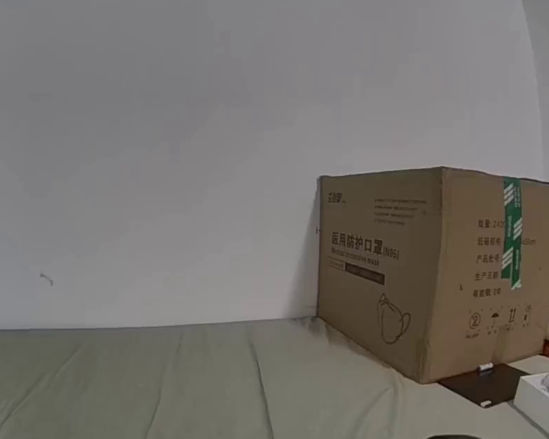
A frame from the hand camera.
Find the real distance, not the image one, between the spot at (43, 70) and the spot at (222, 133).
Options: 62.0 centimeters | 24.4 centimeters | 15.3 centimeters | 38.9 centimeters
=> 62.0 centimeters
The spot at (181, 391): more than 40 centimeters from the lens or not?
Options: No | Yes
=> Yes
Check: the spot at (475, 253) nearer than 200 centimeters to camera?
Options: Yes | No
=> Yes
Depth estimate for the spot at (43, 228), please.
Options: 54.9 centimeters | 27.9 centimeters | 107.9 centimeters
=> 107.9 centimeters
